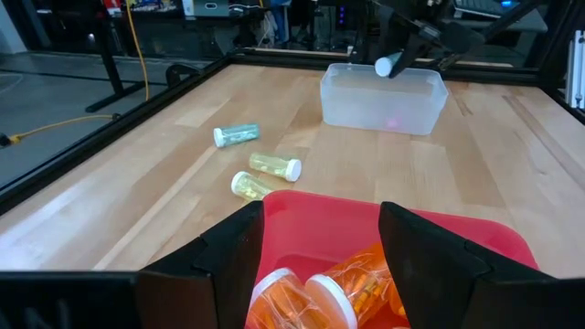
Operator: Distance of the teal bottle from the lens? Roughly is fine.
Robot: Roughly 0.42 metres from the viewpoint.
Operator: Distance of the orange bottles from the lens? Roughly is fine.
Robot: Roughly 0.19 metres from the viewpoint.
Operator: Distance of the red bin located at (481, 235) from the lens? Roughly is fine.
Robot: Roughly 0.21 metres from the viewpoint.
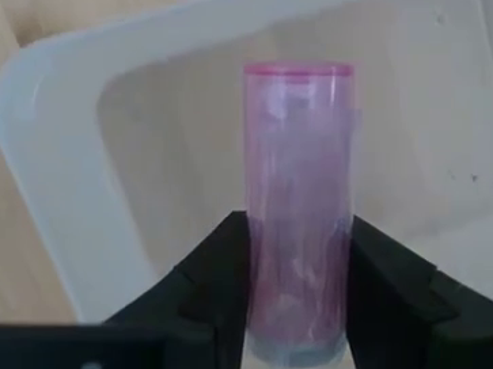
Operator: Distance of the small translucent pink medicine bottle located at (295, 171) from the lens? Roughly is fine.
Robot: Roughly 0.09 metres from the viewpoint.
